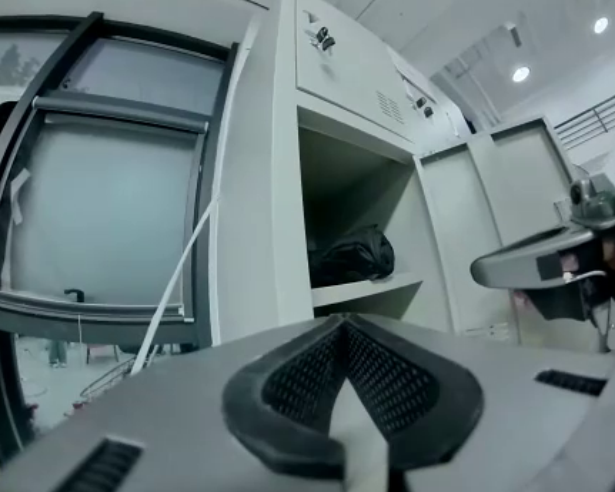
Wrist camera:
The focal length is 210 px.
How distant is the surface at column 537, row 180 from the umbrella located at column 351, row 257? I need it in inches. About 12.8 in.
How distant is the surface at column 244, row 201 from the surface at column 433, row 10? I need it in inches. About 77.1 in.
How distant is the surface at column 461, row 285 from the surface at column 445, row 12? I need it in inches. About 76.1 in.
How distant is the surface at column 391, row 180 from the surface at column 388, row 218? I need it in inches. About 3.3 in.
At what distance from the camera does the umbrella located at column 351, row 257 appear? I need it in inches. About 11.8 in.
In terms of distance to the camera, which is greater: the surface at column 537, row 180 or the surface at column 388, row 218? The surface at column 388, row 218.
